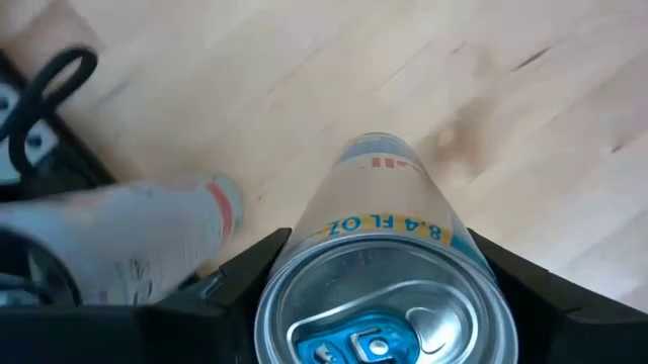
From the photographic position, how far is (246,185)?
0.754 ft

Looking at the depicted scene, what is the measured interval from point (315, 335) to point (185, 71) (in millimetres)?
214

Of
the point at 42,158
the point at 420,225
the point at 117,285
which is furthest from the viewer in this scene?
the point at 42,158

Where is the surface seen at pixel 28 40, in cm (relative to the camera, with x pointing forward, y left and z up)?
(21.9, 20.1, 9.7)

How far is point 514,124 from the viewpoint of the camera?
22.7 centimetres

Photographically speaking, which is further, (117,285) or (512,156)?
(512,156)

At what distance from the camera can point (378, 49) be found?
8.69 inches

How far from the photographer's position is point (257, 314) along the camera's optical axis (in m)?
0.069

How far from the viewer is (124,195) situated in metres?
0.143

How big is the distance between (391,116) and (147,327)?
210mm

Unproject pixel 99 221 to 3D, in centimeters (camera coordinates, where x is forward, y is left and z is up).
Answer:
(11.8, 8.2, -1.3)

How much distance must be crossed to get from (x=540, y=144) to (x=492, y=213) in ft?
0.193

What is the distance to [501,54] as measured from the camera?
0.222 meters

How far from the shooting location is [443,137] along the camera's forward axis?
0.747 ft

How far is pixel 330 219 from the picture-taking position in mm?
68

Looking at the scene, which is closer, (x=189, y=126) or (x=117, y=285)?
(x=117, y=285)

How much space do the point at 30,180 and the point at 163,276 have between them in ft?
0.486

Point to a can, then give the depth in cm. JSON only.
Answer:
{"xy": [380, 293], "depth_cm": 5.9}
